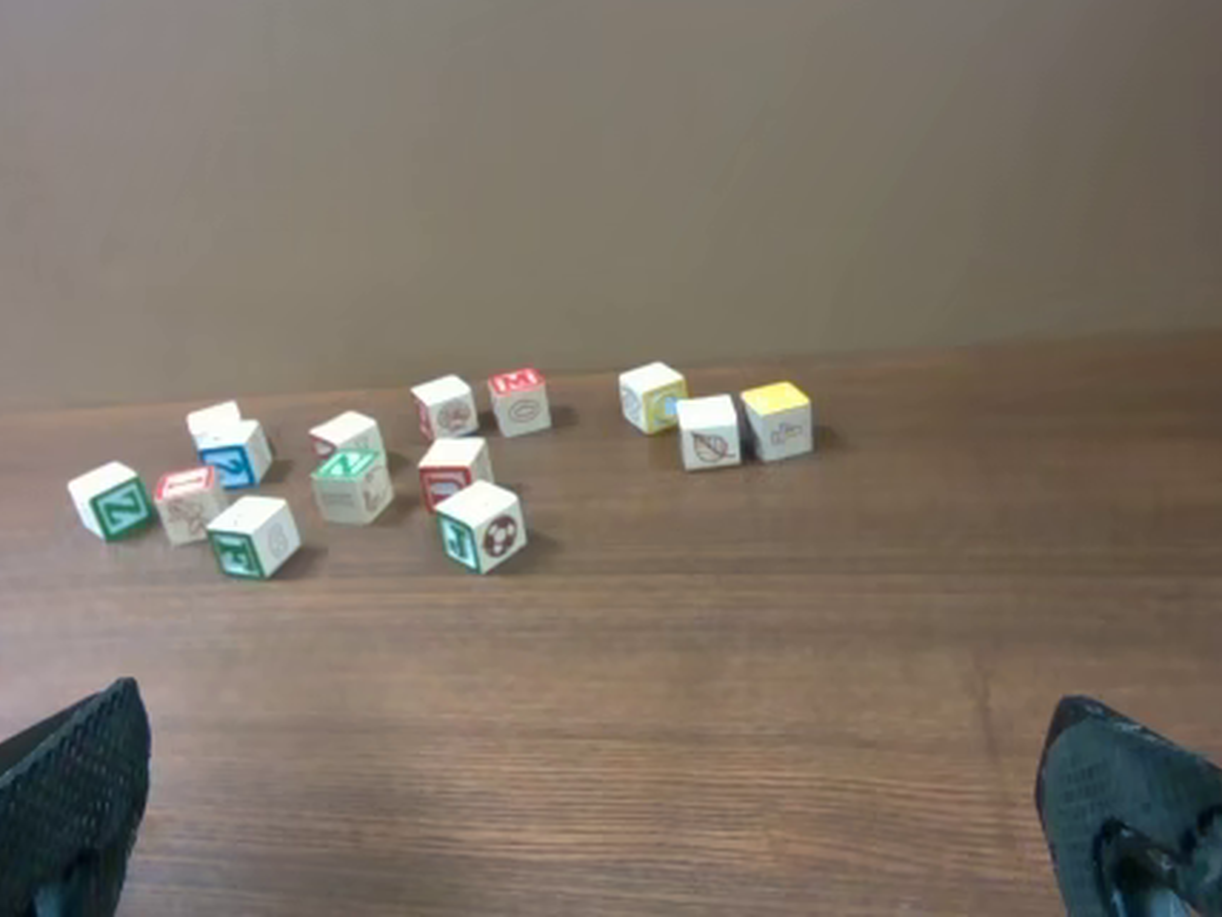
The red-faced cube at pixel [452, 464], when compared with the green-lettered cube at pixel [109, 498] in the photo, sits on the right.
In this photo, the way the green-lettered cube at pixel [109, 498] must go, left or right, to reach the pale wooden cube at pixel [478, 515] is right.
